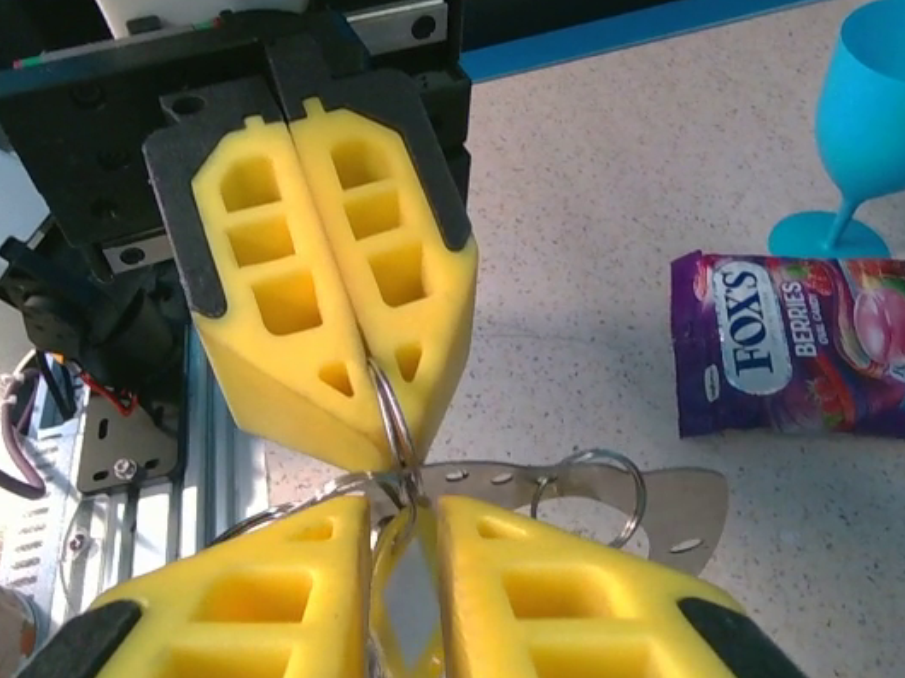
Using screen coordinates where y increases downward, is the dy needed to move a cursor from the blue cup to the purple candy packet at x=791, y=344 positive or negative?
positive
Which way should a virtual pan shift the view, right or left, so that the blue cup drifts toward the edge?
left
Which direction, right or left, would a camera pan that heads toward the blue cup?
right
